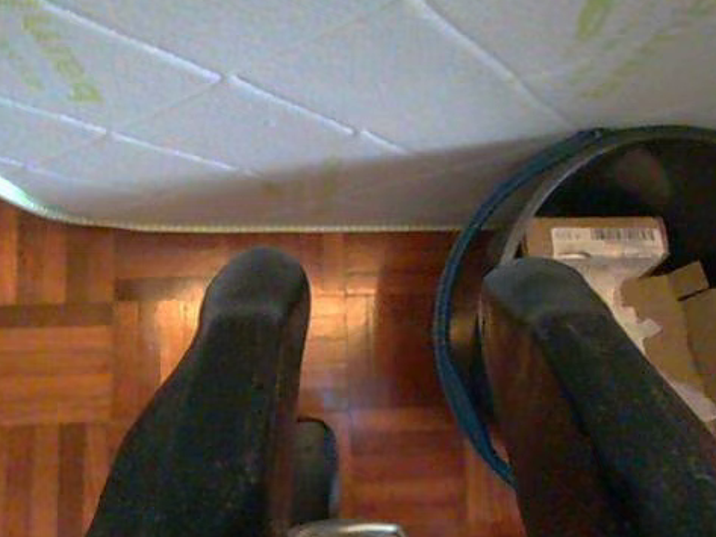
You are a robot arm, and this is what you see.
Camera-wise, point (68,37) or point (335,262), which is closer? Point (68,37).
camera distance: point (606,436) less than the parquet floor at (47,360)? Yes.
